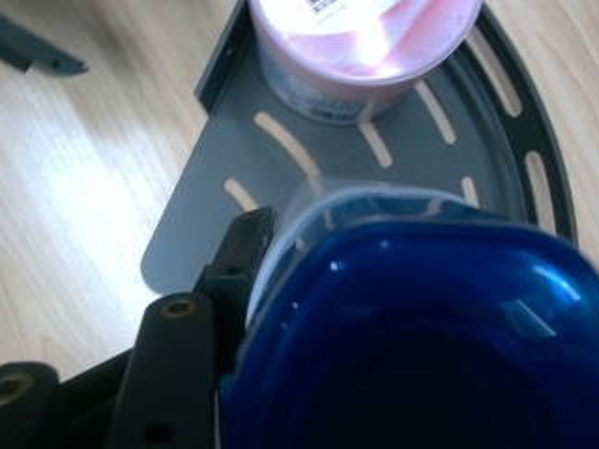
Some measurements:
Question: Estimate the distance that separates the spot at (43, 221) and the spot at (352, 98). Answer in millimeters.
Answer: 178 millimeters

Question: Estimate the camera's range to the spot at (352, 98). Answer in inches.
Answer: 6.9 inches

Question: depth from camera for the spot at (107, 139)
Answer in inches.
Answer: 8.9 inches

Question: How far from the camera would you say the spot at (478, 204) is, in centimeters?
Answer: 23.4 centimeters

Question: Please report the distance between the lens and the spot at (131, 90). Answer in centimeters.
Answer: 22.6 centimeters

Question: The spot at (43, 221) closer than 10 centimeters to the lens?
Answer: No

